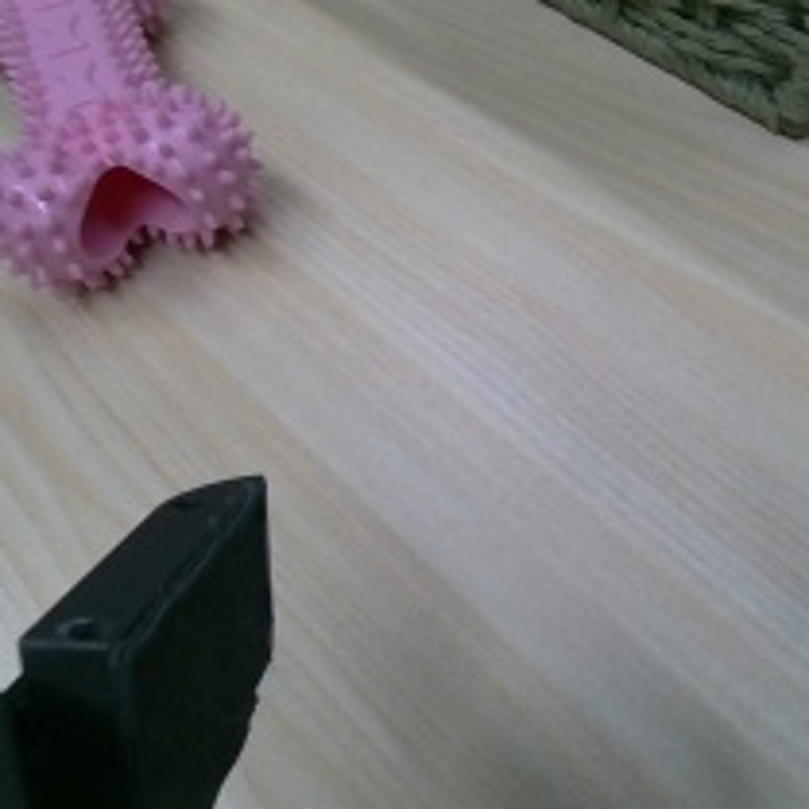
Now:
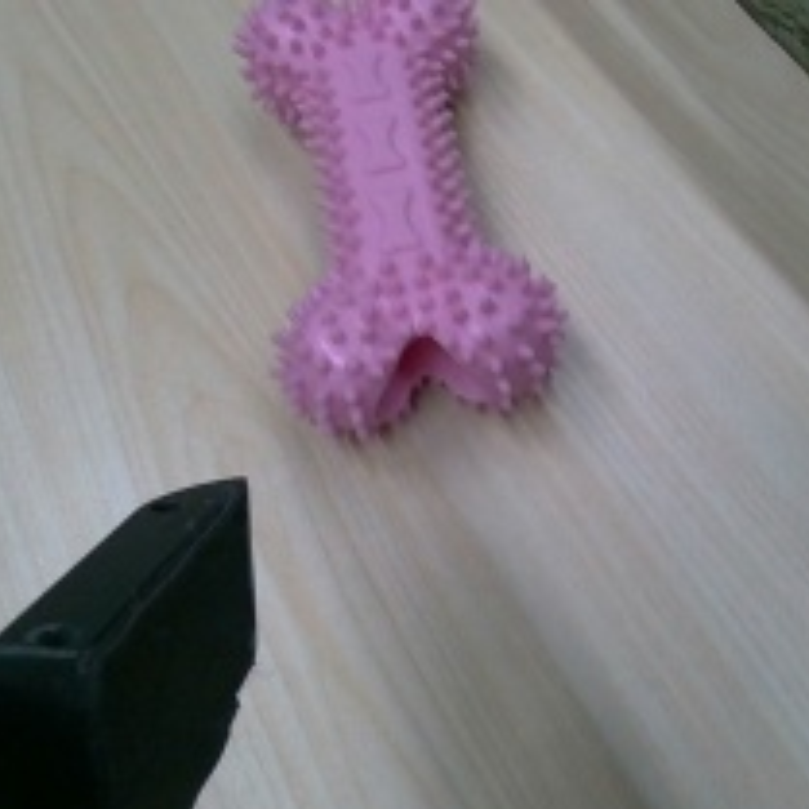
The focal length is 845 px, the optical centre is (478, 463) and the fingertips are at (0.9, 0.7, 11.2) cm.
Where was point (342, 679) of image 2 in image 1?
[85, 494]
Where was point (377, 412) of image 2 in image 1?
[85, 246]
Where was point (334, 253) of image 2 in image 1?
[26, 122]
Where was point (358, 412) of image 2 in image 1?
[64, 247]
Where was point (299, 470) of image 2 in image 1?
[33, 339]
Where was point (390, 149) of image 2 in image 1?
[71, 35]
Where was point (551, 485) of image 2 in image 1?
[276, 298]
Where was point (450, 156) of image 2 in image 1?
[131, 37]
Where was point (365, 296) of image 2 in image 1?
[54, 142]
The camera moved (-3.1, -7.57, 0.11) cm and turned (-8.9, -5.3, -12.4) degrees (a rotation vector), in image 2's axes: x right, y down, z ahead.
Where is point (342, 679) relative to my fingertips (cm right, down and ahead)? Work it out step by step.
Same point in image 1: (85, 494)
Lens distortion: small
Corrected for the turn = (85, 494) rotated by (8.9, 5.3, 12.4) degrees = (188, 289)
Disparity in y = 289 − 679 = -390 px
Pixels from centre = 289 − 463 = -174 px
Depth = (focal length × move down − pixels from centre × move ahead) ÷ disparity = (845 × (-7.57) − (-174) × 0.11) ÷ (-390) = (-6396.65 − (-19.14)) ÷ (-390) = -6377.51 ÷ (-390) = 16.4 cm
Right of the camera = (x − centre x) × depth ÷ focal length = (342 − 478) × 16.4 ÷ 845 = -2.6 cm
Down from the camera = (y − centre y) × depth ÷ focal length = (679 − 463) × 16.4 ÷ 845 = 4.2 cm
From the fingertips = (right, down, depth) − fingertips = (-2.6, 4.2, 16.4) − (0.9, 0.7, 11.2) = (-3.5, 3.5, 5.2) cm
Between the fingers? no
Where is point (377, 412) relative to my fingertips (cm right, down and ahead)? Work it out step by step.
Same point in image 1: (85, 246)
Lens distortion: small
Corrected for the turn = (85, 246) rotated by (8.9, 5.3, 12.4) degrees = (226, 36)
Disparity in y = 36 − 412 = -376 px
Pixels from centre = 36 − 463 = -427 px
Depth = (focal length × move down − pixels from centre × move ahead) ÷ disparity = (845 × (-7.57) − (-427) × 0.11) ÷ (-376) = (-6396.65 − (-46.97)) ÷ (-376) = -6349.68 ÷ (-376) = 16.9 cm
Right of the camera = (x − centre x) × depth ÷ focal length = (377 − 478) × 16.9 ÷ 845 = -2.0 cm
Down from the camera = (y − centre y) × depth ÷ focal length = (412 − 463) × 16.9 ÷ 845 = -1.0 cm
From the fingertips = (right, down, depth) − fingertips = (-2.0, -1.0, 16.9) − (0.9, 0.7, 11.2) = (-2.9, -1.7, 5.7) cm
Between the fingers? no
